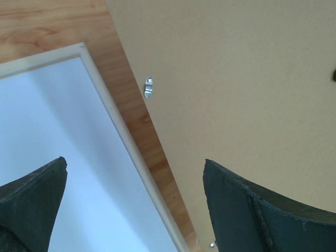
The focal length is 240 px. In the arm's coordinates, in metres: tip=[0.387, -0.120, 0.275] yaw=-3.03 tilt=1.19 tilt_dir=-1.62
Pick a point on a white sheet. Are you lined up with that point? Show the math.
White sheet: at (7, 128)
Spot straight below the gripper: (72, 186)
Error right in the picture ≈ -0.104 m
Error up in the picture ≈ 0.083 m
Picture right, in the arm's axes = (cos(yaw), sin(yaw)) = (cos(-3.03), sin(-3.03)) = (-0.994, -0.111)
Picture up, in the arm's axes = (-sin(yaw), cos(yaw)) = (0.111, -0.994)
Move = error right × picture right + error up × picture up = -0.104 × (-0.994, -0.111) + 0.083 × (0.111, -0.994) = (0.113, -0.071) m
Target = tip + move = (0.387, -0.120) + (0.113, -0.071) = (0.500, -0.191) m
Distance to move = √(0.113² + (-0.071)²) = 0.133 m
Lined up (within 0.02 m)? 0.133 ≥ 0.02, so no
